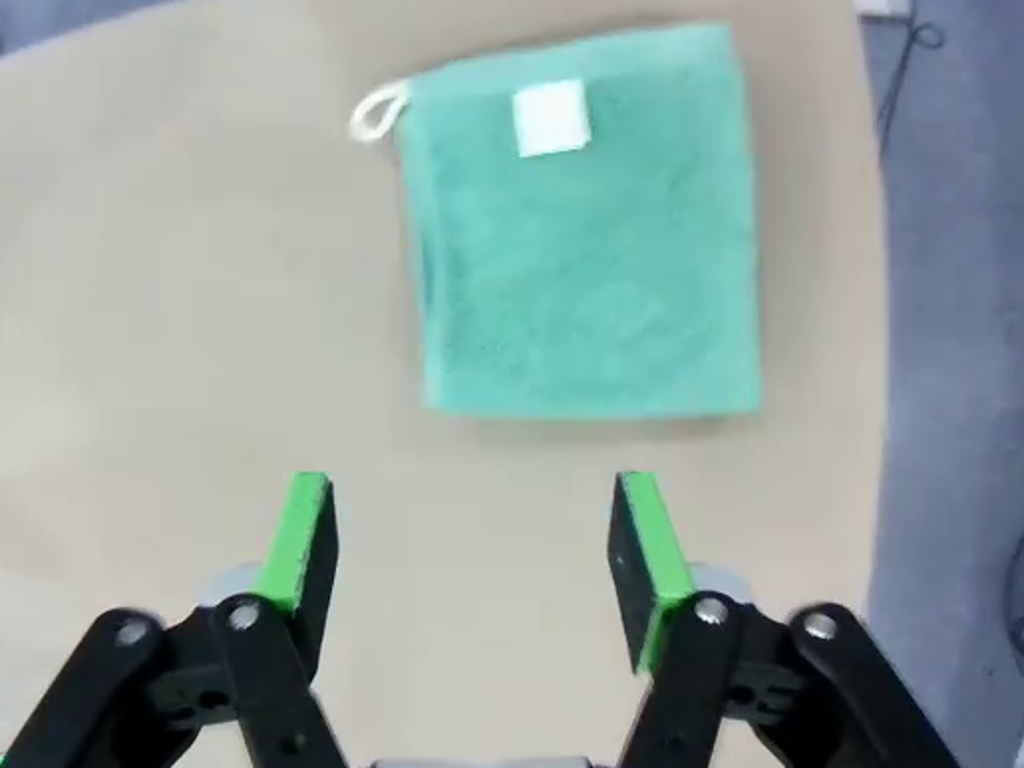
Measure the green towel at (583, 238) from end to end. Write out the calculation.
Actual size ≈ 17.8 cm
Endpoints: (565, 45), (600, 417)
Apparent size = √((600 - 565)² + (417 - 45)²) = 374 px
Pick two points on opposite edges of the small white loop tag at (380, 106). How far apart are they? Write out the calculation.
Actual size ≈ 3.7 cm
Endpoints: (358, 140), (397, 82)
Apparent size = √((397 - 358)² + (140 - 82)²) = 70 px
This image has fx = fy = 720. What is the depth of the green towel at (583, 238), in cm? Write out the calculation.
Depth = focal length · actual size / apparent size = 720 · 17.8 / 374 = 34.3 cm
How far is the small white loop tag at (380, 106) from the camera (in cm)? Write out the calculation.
Depth = focal length · actual size / apparent size = 720 · 3.7 / 70 = 38.1 cm
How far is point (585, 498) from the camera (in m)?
0.374
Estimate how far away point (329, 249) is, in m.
0.385
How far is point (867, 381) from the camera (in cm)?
33.8
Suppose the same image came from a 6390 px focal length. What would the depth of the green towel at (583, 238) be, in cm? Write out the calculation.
Depth = focal length · actual size / apparent size = 6390 · 17.8 / 374 = 304.1 cm
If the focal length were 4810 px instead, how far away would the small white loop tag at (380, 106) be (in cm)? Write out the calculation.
Depth = focal length · actual size / apparent size = 4810 · 3.7 / 70 = 254.2 cm
